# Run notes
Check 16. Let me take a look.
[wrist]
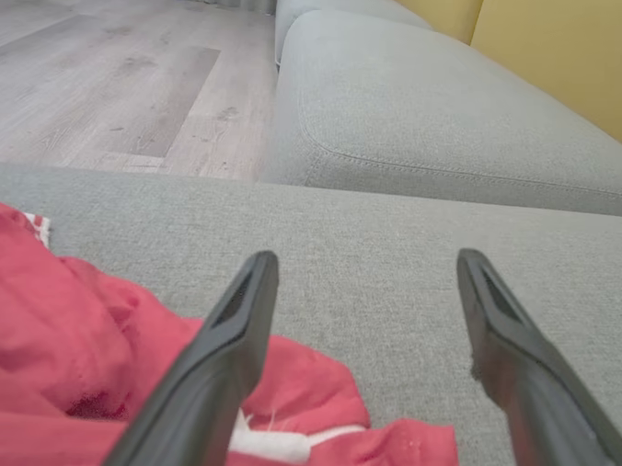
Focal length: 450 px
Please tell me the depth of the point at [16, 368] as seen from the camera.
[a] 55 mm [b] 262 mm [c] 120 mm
[c] 120 mm
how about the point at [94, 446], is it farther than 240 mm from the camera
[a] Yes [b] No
[b] No
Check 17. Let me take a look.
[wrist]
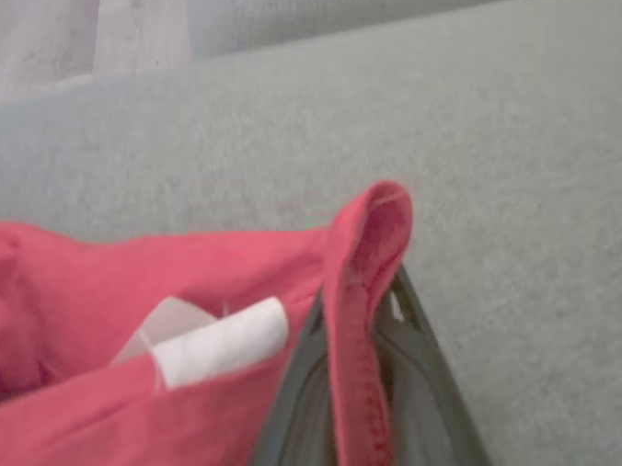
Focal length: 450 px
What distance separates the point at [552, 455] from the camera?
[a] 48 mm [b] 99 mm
[b] 99 mm
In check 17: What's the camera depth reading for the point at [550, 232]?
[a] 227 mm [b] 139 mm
[b] 139 mm
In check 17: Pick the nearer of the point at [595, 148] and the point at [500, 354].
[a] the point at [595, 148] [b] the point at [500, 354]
[b] the point at [500, 354]
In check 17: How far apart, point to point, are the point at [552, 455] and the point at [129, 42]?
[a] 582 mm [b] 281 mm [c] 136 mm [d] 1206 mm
[d] 1206 mm
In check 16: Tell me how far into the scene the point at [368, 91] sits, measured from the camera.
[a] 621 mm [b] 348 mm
[a] 621 mm
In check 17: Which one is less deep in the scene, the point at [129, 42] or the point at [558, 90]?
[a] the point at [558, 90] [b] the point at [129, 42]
[a] the point at [558, 90]
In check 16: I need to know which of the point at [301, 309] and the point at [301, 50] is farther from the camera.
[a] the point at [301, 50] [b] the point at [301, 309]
[a] the point at [301, 50]
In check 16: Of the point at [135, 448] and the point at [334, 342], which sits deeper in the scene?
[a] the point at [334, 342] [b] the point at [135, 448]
[a] the point at [334, 342]
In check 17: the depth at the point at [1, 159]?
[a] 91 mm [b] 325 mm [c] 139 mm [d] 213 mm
[d] 213 mm
